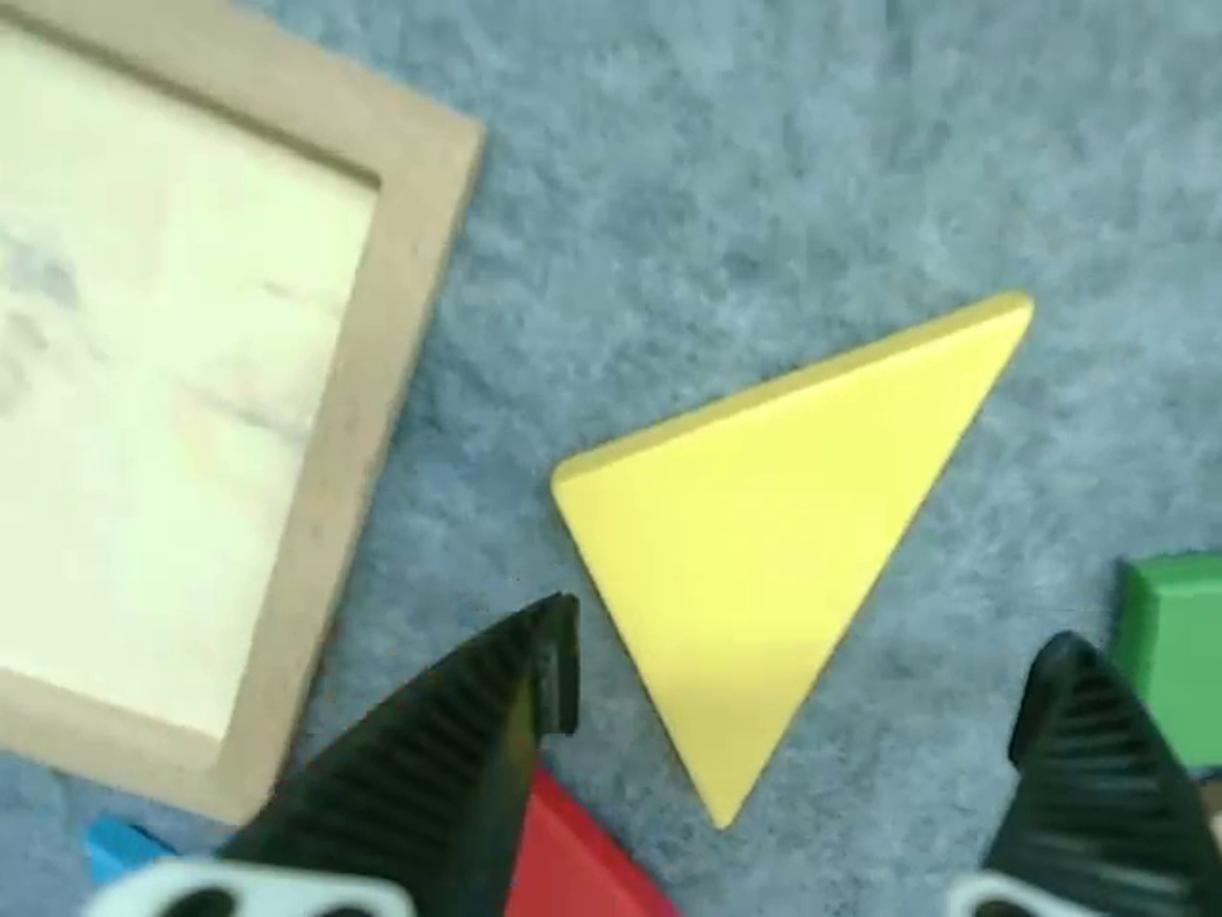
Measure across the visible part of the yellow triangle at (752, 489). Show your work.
Real size: about 3.9 cm
Endpoints: (650, 428), (881, 566)
Size in pixels = sqrt((881 - 650)^2 + (566 - 428)^2) = 269 px
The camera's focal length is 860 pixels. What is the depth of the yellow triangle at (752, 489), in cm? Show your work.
Depth = focal length * real size / size in pixels = 860 * 3.9 / 269 = 12.5 cm
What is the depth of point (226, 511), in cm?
13.2
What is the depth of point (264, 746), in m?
0.14
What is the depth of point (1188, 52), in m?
0.10
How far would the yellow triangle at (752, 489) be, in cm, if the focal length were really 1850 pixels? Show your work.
Depth = focal length * real size / size in pixels = 1850 * 3.9 / 269 = 26.8 cm
